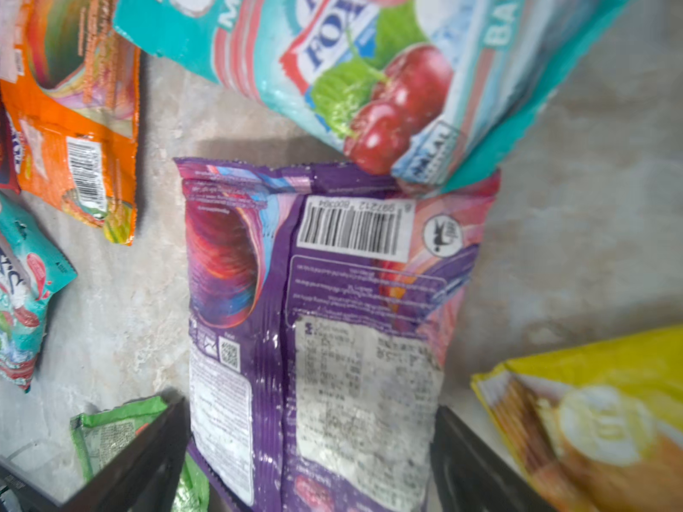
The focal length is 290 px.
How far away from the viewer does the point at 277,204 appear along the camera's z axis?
93 millimetres

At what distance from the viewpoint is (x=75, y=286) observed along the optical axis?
0.20 metres

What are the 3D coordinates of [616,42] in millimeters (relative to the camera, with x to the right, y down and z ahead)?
(74, -54, 89)

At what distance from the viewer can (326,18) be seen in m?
0.08

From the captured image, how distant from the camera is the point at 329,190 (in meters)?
0.09

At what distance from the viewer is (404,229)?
0.264 ft

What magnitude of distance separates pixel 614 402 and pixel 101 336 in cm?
28.3

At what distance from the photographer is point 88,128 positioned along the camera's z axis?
132mm

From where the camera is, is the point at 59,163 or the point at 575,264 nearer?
the point at 575,264

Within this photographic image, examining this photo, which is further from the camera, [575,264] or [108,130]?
[108,130]

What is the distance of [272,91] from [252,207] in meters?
0.04

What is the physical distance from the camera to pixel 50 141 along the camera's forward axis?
137mm

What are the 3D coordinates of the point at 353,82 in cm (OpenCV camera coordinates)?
(0.3, -4.5, 8.0)

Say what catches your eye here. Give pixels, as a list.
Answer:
- purple packet (318, 310)

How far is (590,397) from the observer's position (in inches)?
3.56

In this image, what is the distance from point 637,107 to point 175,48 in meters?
0.16

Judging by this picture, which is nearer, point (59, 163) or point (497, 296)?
point (497, 296)

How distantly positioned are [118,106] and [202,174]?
87 mm
